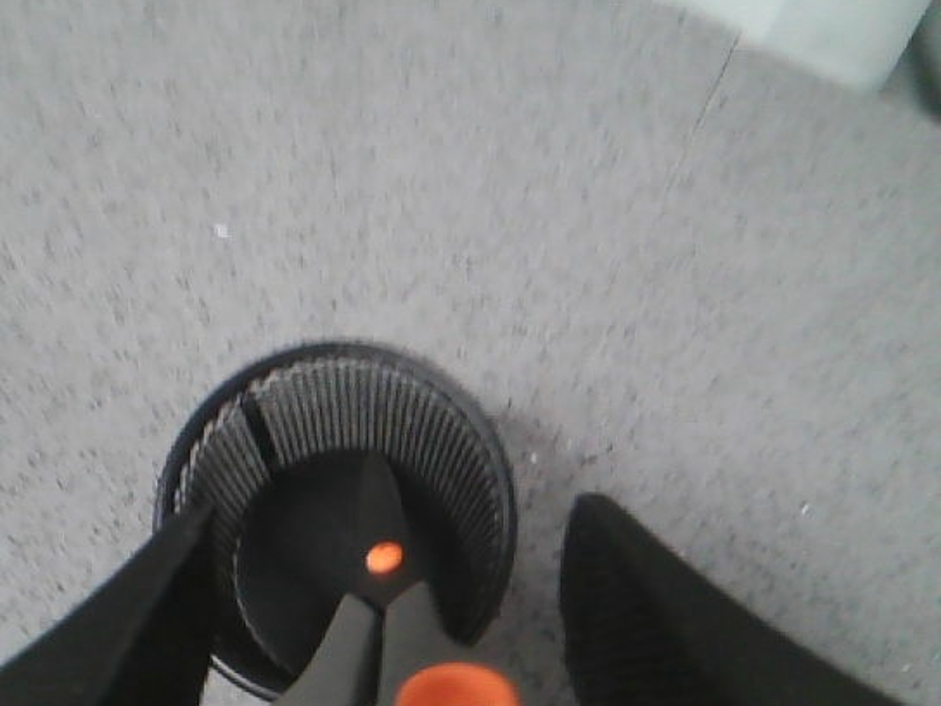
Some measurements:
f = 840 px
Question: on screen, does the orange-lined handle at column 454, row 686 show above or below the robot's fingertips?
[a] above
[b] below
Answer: b

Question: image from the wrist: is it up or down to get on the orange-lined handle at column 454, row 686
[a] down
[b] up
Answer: a

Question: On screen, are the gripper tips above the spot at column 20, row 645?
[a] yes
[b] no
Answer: a

